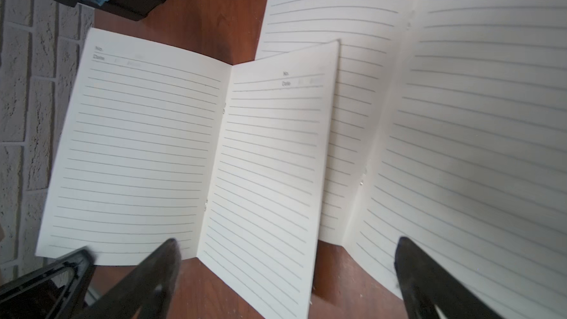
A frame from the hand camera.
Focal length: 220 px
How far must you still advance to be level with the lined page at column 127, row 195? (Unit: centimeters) 9.2 centimeters.
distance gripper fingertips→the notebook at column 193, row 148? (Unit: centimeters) 16.9 centimeters.
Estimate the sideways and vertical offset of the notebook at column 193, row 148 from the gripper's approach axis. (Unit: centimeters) Left by 10.2 centimeters and down by 3.1 centimeters.
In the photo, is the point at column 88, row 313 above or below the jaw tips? Below.
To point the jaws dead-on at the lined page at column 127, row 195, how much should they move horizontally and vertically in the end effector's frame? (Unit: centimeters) Left by 15.4 centimeters and down by 5.5 centimeters.
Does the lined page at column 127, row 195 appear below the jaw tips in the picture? No.
